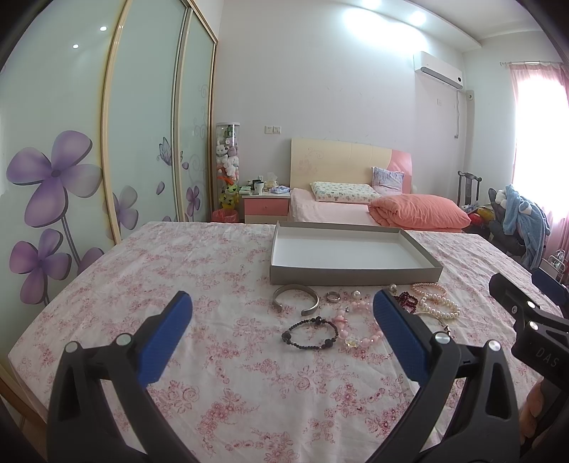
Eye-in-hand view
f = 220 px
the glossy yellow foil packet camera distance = Not in the image.
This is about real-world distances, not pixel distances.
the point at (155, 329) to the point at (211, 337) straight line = 0.19 metres.
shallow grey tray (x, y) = (355, 276)
